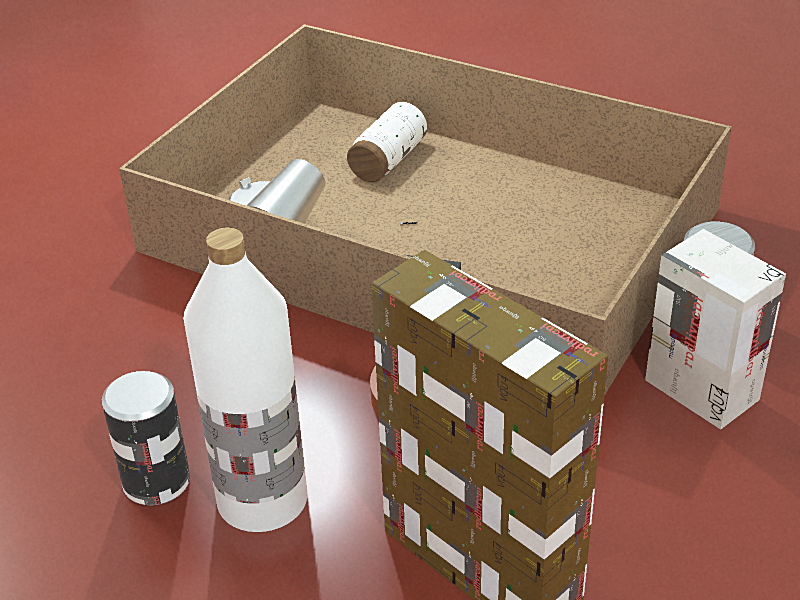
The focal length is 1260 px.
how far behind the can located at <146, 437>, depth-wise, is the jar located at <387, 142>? By about 0.45 meters.
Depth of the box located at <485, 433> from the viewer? 0.97 meters, roughly.
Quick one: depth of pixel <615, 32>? About 1.94 meters from the camera.
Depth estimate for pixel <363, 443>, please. That's 1.27 meters.
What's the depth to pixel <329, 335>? 1.40 meters.
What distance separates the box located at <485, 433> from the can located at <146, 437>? Just about 0.35 meters.
